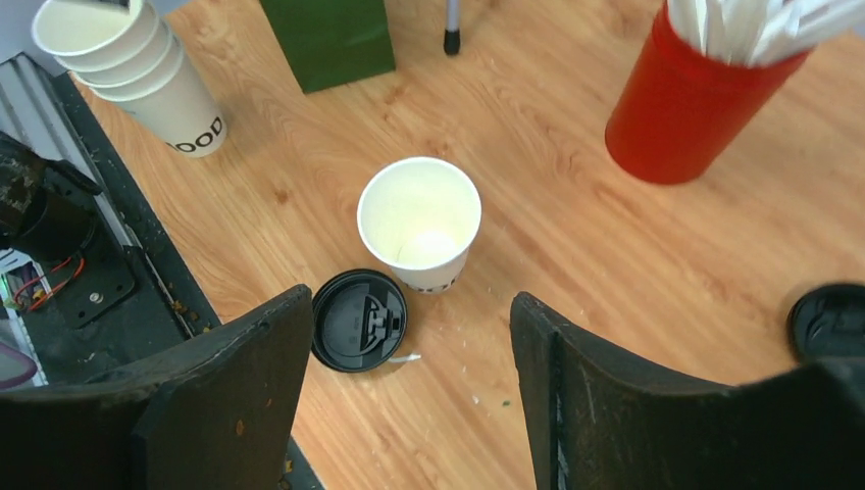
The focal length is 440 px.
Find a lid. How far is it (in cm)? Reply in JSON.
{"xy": [358, 303], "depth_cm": 39.6}
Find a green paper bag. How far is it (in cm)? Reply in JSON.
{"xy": [332, 33], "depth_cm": 43.8}
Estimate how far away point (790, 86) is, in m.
0.46
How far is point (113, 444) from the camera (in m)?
0.06
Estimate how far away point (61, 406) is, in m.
0.05
